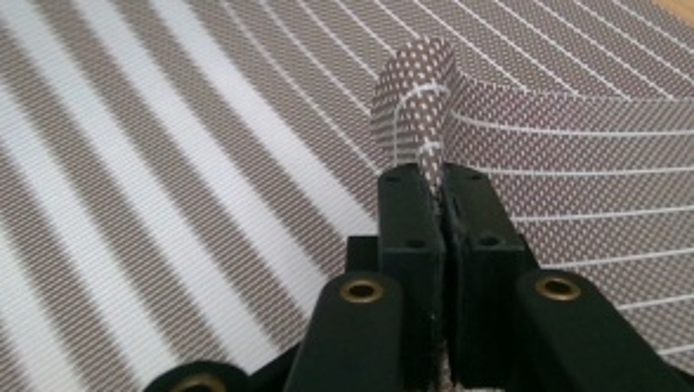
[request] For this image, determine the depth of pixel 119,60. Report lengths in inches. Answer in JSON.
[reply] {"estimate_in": 8}
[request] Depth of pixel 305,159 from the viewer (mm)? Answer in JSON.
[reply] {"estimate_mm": 177}
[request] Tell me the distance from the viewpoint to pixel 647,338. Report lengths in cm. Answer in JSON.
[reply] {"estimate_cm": 14}
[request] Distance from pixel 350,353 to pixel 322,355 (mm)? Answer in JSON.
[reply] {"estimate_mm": 3}
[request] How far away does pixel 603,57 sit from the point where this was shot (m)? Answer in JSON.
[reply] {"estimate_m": 0.19}
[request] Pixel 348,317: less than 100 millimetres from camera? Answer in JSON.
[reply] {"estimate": true}
